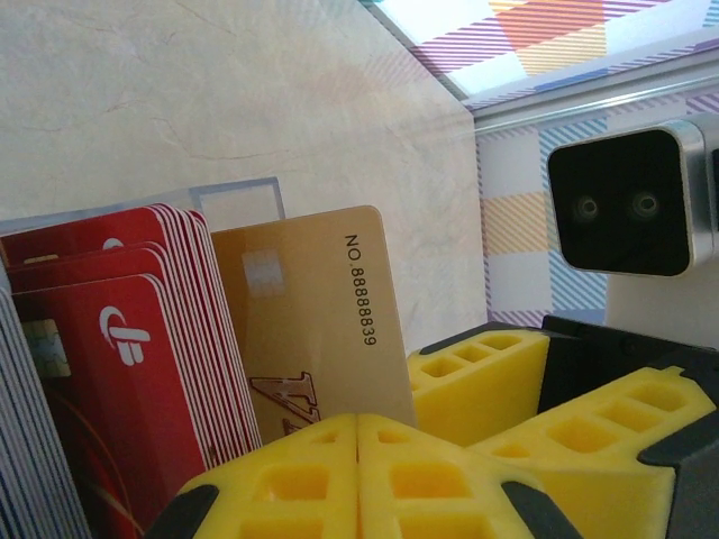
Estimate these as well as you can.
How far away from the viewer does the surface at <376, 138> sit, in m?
0.360 meters

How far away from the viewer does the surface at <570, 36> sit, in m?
0.469 meters

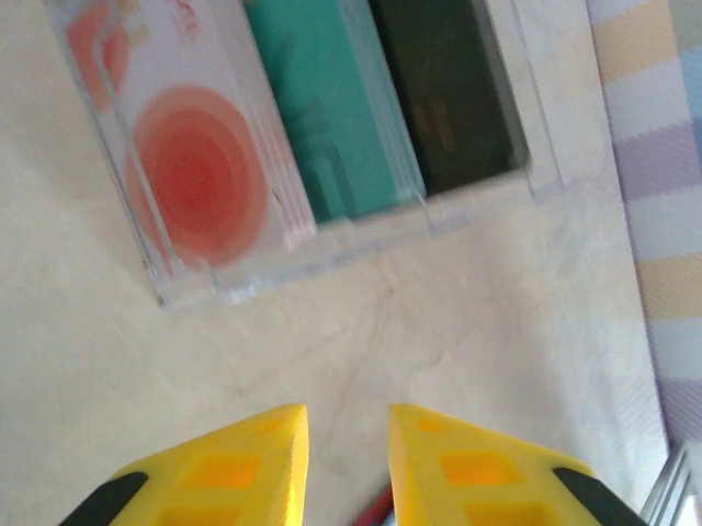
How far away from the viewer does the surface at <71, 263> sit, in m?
0.131 meters

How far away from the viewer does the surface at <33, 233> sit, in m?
0.125 meters

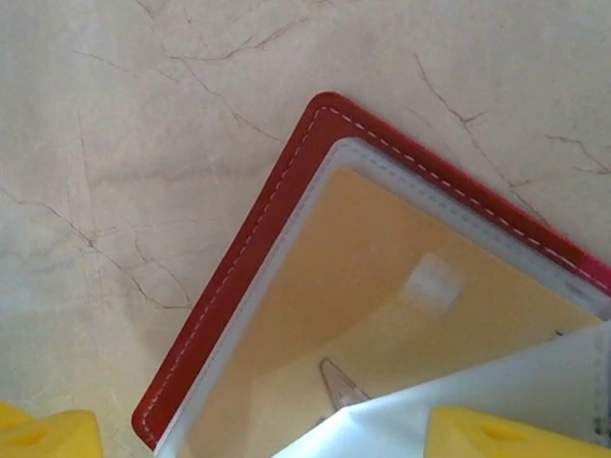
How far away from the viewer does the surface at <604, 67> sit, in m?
0.091 meters

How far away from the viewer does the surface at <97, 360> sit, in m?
0.157 meters

